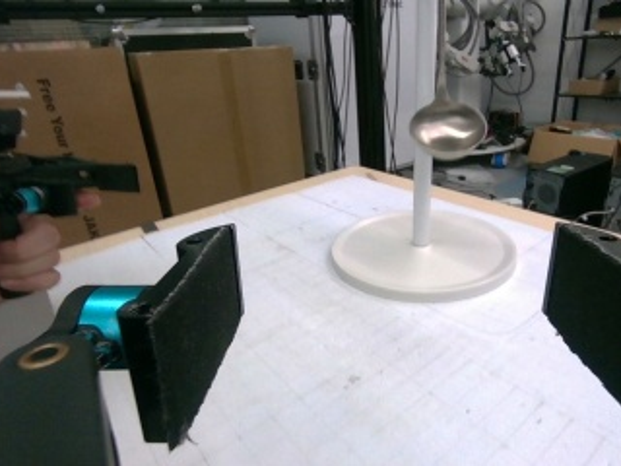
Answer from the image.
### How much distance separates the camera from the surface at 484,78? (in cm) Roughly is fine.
318 cm.

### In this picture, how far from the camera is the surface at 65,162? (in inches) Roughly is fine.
14 in.

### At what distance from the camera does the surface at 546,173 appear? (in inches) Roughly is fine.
64 in.

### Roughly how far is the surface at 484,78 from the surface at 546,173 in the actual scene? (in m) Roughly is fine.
1.89 m.

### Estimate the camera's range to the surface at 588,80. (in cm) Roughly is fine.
267 cm.

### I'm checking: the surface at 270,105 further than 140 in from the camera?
No.

